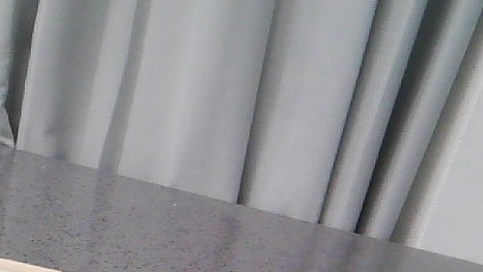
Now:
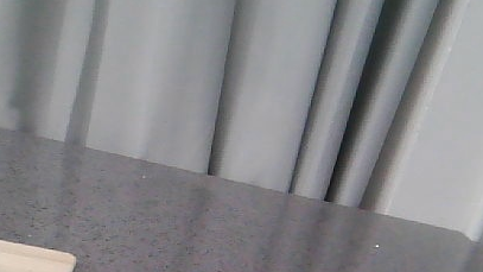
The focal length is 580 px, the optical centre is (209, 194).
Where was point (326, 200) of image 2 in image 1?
[357, 231]
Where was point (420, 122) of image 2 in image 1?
[453, 156]
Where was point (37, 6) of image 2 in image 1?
[76, 38]
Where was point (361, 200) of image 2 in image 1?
[392, 231]
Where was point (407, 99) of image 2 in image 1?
[439, 132]
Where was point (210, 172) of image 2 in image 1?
[240, 201]
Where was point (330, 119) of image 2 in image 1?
[361, 151]
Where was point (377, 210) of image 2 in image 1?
[409, 244]
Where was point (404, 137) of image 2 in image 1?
[436, 170]
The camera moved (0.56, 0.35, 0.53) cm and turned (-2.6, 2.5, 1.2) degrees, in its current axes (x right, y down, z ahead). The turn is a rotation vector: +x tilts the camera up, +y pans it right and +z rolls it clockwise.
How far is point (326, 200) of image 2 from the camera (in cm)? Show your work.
In image 1: (357, 231)
Lens distortion: small
Without the rotation = (357, 231) rotated by (2.6, -2.5, -1.2) degrees = (331, 202)
Disparity in x = 331 - 326 = 5 px, too small to triangulate
Depth ≈ 78.7 cm
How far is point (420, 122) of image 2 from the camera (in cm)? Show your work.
In image 1: (453, 156)
Lens distortion: small
Without the rotation = (453, 156) rotated by (2.6, -2.5, -1.2) degrees = (424, 126)
Disparity in x = 424 - 420 = 4 px, too small to triangulate
Depth ≈ 73.1 cm
